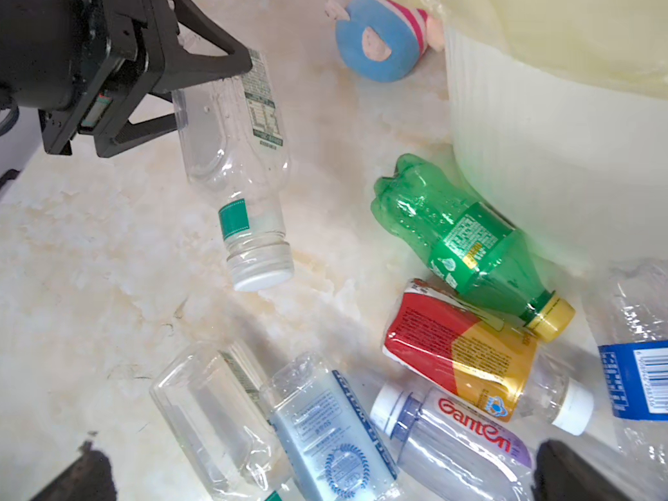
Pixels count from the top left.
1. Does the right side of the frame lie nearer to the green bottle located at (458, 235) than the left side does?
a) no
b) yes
b
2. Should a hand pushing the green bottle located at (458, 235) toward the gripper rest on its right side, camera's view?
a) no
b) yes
b
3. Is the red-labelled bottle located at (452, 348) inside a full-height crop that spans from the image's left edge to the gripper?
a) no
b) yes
a
